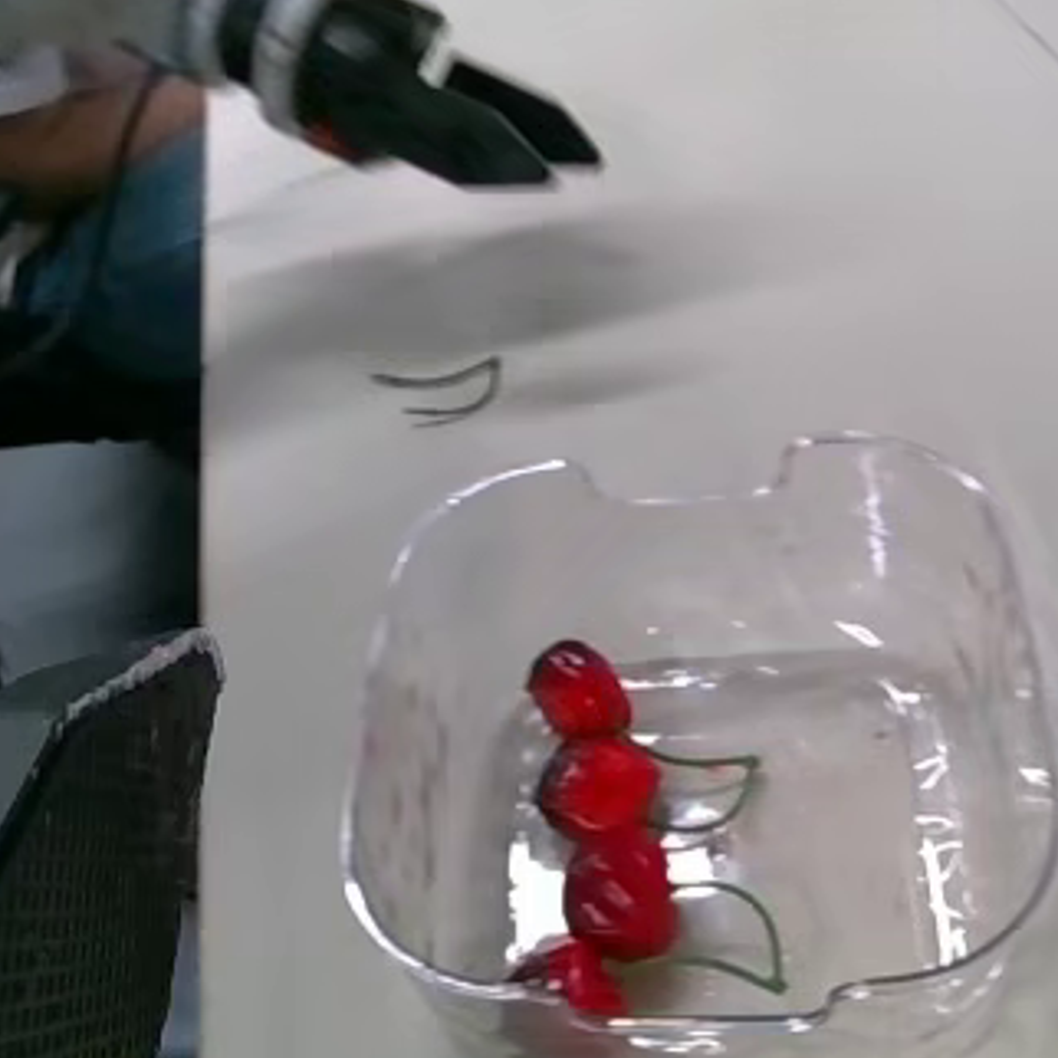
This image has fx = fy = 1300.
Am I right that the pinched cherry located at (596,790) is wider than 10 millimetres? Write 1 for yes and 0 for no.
1

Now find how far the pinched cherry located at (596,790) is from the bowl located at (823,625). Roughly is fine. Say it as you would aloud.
eighty-seven millimetres

